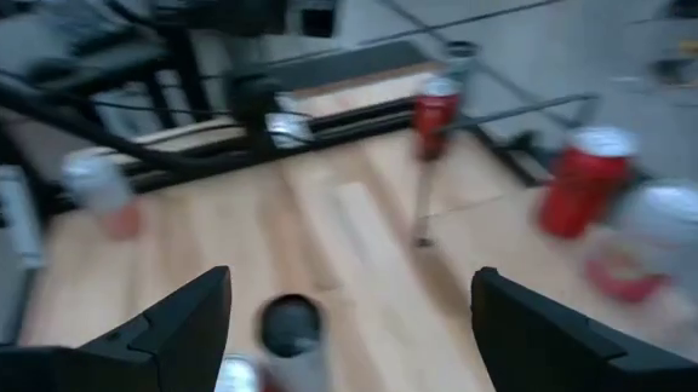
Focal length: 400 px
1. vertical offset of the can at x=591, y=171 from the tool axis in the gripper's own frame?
Move the gripper 3.8 centimeters down.
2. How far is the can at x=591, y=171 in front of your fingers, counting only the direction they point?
Around 29.5 centimeters to go.
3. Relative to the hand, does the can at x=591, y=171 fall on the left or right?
Hmm, right.
